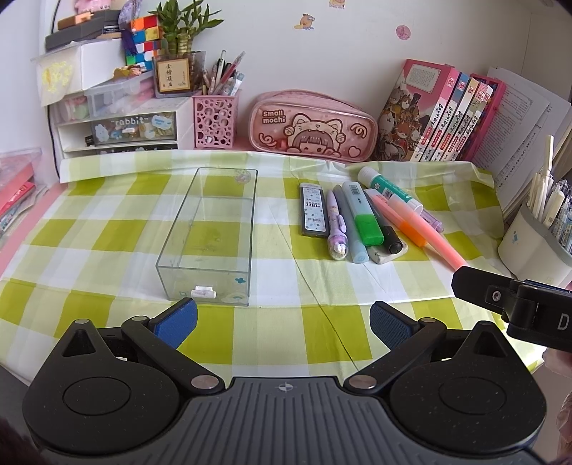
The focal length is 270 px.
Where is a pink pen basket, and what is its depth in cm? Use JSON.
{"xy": [215, 120], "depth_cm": 41.3}
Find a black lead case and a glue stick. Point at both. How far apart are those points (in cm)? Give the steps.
Black lead case: pixel (314, 209), depth: about 32.3 cm
Glue stick: pixel (390, 191), depth: about 35.5 cm
Difference in the image plane: about 11.8 cm
Depth difference = 35.5 - 32.3 = 3.2 cm
Total distance = sqrt(difference in the image plane^2 + depth difference^2) = sqrt(11.8^2 + 3.2^2) = 12.2 cm
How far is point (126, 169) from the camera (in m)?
0.33
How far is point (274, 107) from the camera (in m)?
0.39
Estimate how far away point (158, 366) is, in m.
0.07
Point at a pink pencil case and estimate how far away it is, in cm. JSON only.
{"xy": [313, 123], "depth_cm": 40.7}
